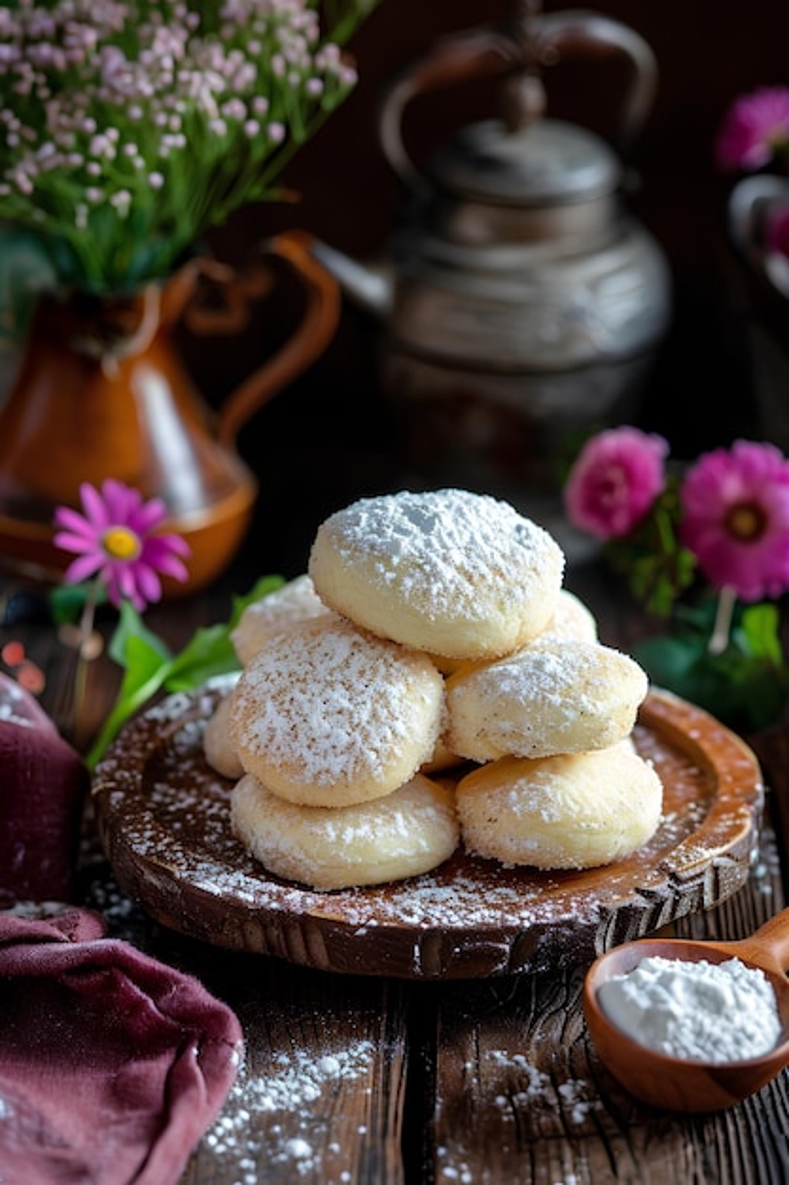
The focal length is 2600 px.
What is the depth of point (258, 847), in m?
0.688
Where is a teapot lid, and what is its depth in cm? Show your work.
Pixel: (526, 163)
Opposite edges: (430, 163), (619, 165)
Size in pixels = √((619 - 430)² + (165 - 163)²) = 189 px
Real size ≈ 7.0 cm
Distance from the camera = focal length · real size / size in pixels = 2600 · 7.0 / 189 = 96.3 cm
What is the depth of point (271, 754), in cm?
67.9
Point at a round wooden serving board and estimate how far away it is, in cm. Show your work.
Pixel: (439, 903)
Opposite edges: (110, 858), (746, 864)
Size in pixels = √((746 - 110)² + (864 - 858)²) = 636 px
Real size ≈ 16.8 cm
Distance from the camera = focal length · real size / size in pixels = 2600 · 16.8 / 636 = 68.7 cm
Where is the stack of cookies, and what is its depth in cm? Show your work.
Pixel: (432, 703)
Opposite edges: (235, 688), (632, 722)
Size in pixels = √((632 - 235)² + (722 - 688)²) = 398 px
Real size ≈ 10.5 cm
Distance from the camera = focal length · real size / size in pixels = 2600 · 10.5 / 398 = 68.6 cm
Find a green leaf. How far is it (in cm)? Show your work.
Pixel: (167, 667)
Opposite edges: (86, 760), (282, 578)
Size in pixels = √((282 - 86)² + (760 - 578)²) = 267 px
Real size ≈ 8.3 cm
Distance from the camera = focal length · real size / size in pixels = 2600 · 8.3 / 267 = 80.8 cm
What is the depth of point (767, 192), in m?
0.985
